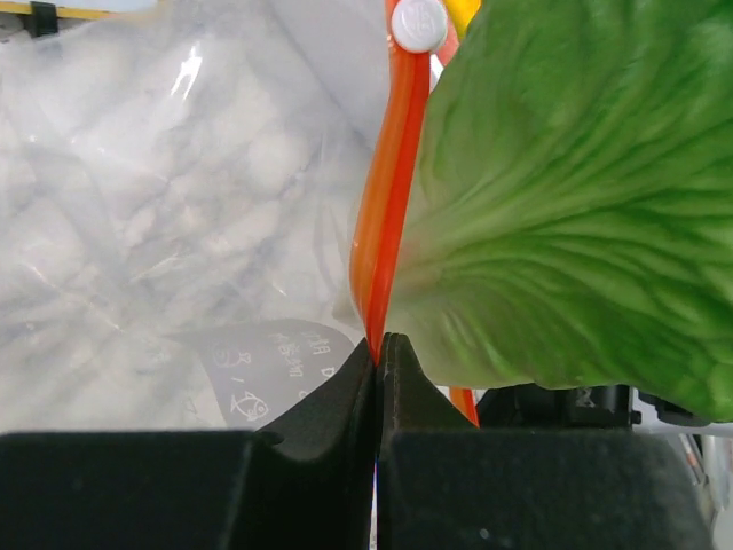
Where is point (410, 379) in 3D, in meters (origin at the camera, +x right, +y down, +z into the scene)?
(0.009, 0.022, 0.103)

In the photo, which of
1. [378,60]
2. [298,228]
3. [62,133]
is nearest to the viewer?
[62,133]

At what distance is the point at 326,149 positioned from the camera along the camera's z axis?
48.5cm

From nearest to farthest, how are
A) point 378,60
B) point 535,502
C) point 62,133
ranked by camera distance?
1. point 535,502
2. point 62,133
3. point 378,60

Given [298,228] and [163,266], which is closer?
[163,266]

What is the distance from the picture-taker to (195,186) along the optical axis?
1.329 feet

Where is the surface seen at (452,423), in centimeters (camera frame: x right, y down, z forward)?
(1.4, 2.4, 7.9)

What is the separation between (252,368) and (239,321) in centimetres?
3.9

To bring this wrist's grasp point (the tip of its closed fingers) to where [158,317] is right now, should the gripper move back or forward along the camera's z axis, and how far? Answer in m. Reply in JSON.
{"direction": "forward", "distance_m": 0.224}

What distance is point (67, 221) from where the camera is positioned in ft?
1.147

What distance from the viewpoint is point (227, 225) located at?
415mm

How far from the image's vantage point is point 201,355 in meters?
0.386

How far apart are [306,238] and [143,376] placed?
0.175 meters

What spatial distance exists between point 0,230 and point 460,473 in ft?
1.245

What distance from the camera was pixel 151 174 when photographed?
0.387 meters

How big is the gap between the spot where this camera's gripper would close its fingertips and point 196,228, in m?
0.291

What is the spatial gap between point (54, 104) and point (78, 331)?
0.156 m

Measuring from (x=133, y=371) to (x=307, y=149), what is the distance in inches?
9.55

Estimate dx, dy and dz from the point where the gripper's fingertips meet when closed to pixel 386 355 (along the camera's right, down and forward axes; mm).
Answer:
(0, -1, -28)

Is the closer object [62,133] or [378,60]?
[62,133]

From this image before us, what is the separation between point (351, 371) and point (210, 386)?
0.308m

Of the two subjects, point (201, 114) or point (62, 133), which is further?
point (201, 114)

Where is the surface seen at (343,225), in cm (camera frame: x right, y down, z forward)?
(-2.2, -4.8, 48.4)

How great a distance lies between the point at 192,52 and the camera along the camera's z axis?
421 mm

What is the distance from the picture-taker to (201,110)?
1.371 ft

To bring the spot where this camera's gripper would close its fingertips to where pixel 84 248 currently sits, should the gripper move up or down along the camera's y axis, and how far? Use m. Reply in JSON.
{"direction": "up", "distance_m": 0.039}

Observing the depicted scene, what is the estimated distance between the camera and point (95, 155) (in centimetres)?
36.6
